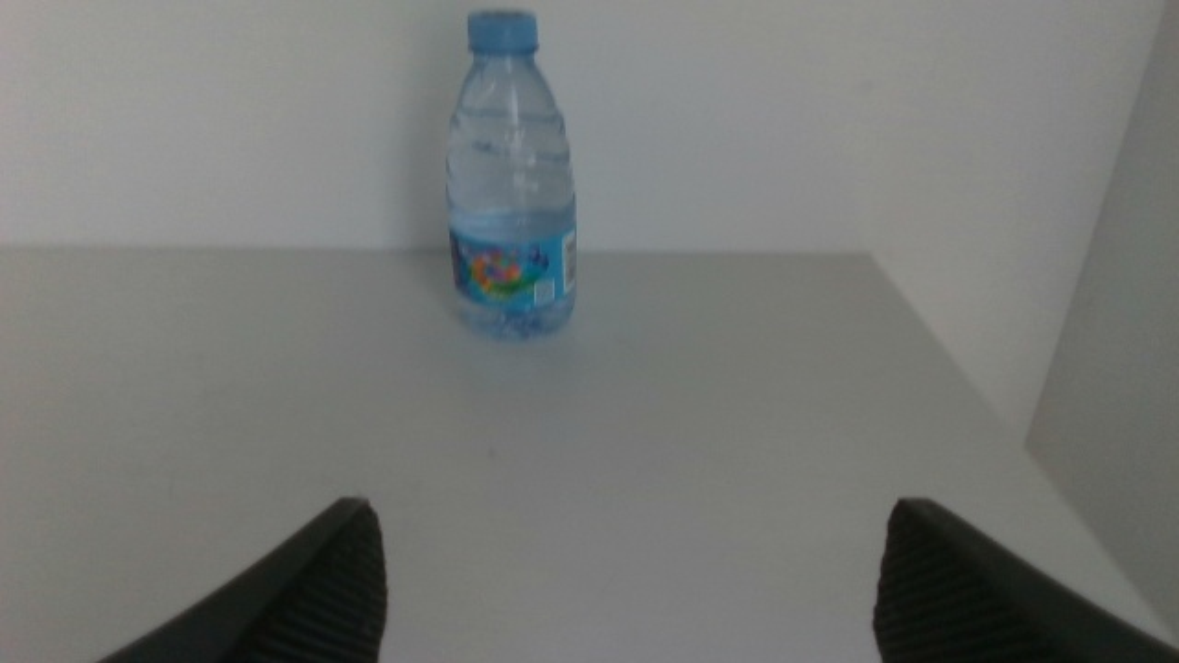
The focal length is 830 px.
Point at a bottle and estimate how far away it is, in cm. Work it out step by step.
Pixel: (509, 175)
Opposite edges: (448, 177), (569, 171)
Span in the image = sqrt((569 - 448)^2 + (177 - 171)^2) = 121 px
Actual span: about 6.0 cm
Depth = focal length * actual span / span in the image = 830 * 6.0 / 121 = 41.2 cm
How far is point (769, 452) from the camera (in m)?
0.367
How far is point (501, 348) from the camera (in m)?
0.435
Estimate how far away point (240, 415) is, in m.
0.378
